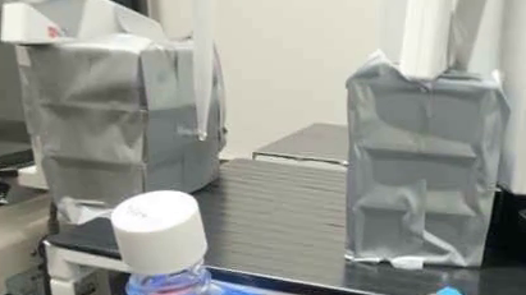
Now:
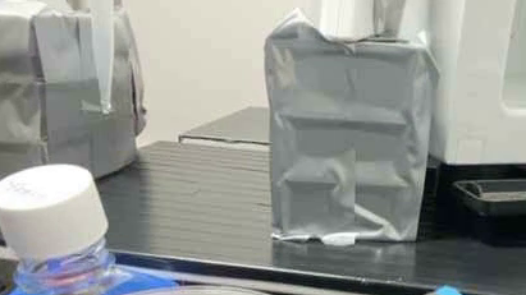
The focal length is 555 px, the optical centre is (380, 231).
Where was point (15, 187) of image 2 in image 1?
[134, 211]
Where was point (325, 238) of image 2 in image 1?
[395, 261]
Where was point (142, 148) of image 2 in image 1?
[221, 165]
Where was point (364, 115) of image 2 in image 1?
[436, 148]
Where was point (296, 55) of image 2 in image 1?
[376, 92]
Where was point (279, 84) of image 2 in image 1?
[359, 118]
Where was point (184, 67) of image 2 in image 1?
[254, 82]
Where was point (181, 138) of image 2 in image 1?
[254, 155]
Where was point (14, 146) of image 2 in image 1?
[118, 165]
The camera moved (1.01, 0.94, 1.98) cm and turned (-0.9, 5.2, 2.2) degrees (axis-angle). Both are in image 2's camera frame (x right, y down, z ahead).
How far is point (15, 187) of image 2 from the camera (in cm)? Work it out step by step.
In image 1: (134, 211)
Lens distortion: too large to triangulate
Depth by eye ≈ 23.4 cm
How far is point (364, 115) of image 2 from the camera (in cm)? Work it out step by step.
In image 1: (436, 148)
Lens distortion: small
Corrected for the turn = (436, 148) rotated by (0.9, -5.2, -2.2) degrees = (382, 138)
Parallax in y = 138 - 115 = 23 px
Pixels from centre = 138 - 231 = -93 px
Depth = (focal length * move down - pixels from centre * move ahead) / parallax = (555 * 0.94 - (-93) * 1.98) / 23 = (521.7 - (-184.14)) / 23 = 705.84 / 23 = 30.7 cm
